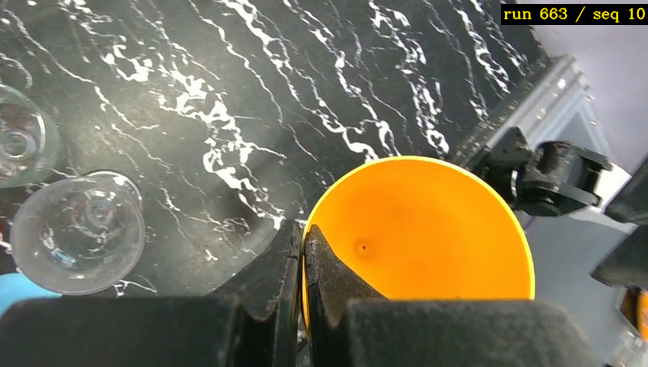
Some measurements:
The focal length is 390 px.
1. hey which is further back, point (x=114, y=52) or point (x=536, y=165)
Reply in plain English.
Checking point (x=114, y=52) against point (x=536, y=165), the farther from the camera turns out to be point (x=536, y=165).
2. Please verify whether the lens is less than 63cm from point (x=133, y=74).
yes
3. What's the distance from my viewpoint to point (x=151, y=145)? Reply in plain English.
Judging by eye, point (x=151, y=145) is 37.4cm from the camera.
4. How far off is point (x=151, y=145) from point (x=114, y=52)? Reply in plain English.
The direct distance between point (x=114, y=52) and point (x=151, y=145) works out to 9.4cm.
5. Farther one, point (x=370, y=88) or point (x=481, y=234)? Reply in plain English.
As for point (x=370, y=88) and point (x=481, y=234), the farther away is point (x=370, y=88).
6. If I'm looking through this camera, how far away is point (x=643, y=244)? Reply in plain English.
The camera sees point (x=643, y=244) at a depth of 24.0cm.
